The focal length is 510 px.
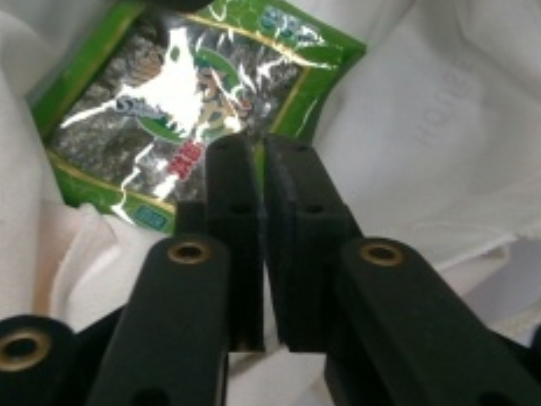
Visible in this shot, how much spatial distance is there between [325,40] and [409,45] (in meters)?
0.036

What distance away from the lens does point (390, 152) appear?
195 mm

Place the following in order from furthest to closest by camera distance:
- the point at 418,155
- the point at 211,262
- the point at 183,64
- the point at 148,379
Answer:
1. the point at 183,64
2. the point at 418,155
3. the point at 211,262
4. the point at 148,379

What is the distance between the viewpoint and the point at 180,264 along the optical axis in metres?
0.073

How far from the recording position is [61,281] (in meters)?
0.147

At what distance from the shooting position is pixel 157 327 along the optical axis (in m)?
0.060

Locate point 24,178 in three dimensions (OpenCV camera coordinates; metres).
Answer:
(-0.068, -0.007, 0.133)

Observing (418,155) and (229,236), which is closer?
(229,236)

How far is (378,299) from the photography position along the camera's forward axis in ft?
0.218

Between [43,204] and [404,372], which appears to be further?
[43,204]

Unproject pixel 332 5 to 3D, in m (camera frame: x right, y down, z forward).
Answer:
(0.031, -0.102, 0.262)

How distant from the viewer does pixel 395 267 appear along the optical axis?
7.4 cm

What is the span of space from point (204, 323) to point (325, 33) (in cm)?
19.6

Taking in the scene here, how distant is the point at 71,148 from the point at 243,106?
75 millimetres

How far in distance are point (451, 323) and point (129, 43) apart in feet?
0.652

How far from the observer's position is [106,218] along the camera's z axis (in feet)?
0.540

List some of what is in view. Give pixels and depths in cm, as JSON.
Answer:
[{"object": "packet", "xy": [194, 103], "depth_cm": 21.6}]

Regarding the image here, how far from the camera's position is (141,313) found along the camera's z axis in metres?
0.062
